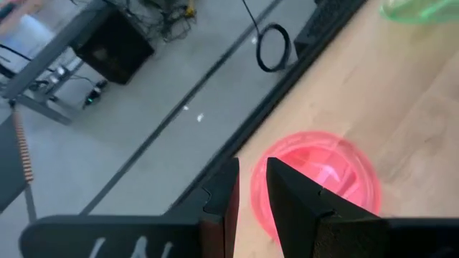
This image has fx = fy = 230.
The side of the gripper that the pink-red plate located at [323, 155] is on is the right.
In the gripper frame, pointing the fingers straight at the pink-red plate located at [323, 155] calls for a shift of 114 mm to the right and 83 mm down.
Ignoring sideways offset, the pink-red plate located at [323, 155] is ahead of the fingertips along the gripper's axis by 189 mm.
